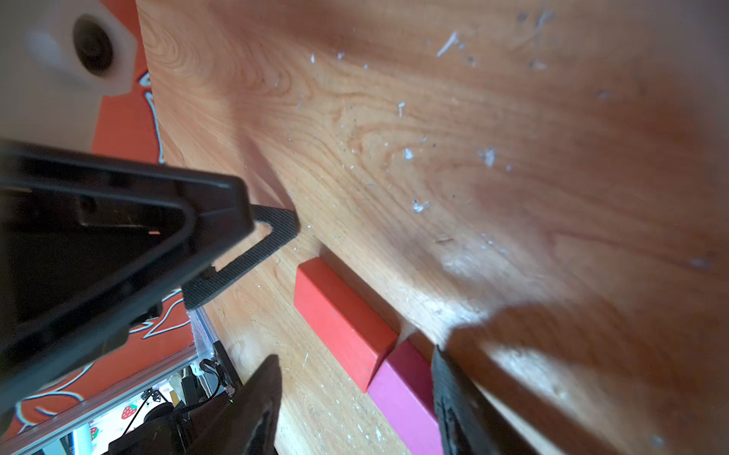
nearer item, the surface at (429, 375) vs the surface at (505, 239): the surface at (505, 239)
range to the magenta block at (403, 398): 10 centimetres
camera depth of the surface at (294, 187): 15 centimetres
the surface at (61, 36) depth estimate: 10 centimetres
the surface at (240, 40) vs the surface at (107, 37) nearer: the surface at (107, 37)
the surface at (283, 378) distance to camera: 24 centimetres
